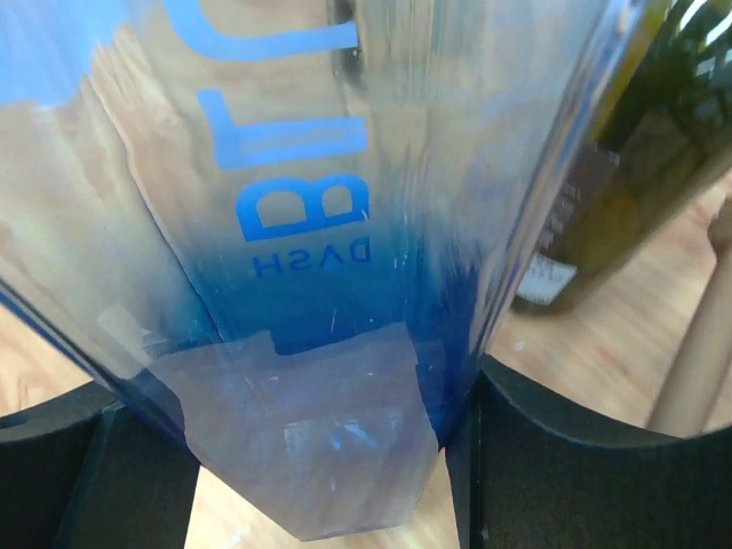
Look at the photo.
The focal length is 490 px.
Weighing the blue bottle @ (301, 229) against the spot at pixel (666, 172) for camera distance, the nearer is the blue bottle @ (301, 229).
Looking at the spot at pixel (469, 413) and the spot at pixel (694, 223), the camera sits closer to the spot at pixel (469, 413).
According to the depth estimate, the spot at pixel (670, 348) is 30.7 centimeters from the camera.
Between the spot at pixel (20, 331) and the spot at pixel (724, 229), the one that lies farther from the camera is the spot at pixel (20, 331).
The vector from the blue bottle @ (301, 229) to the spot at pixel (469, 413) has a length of 6.4 centimeters.
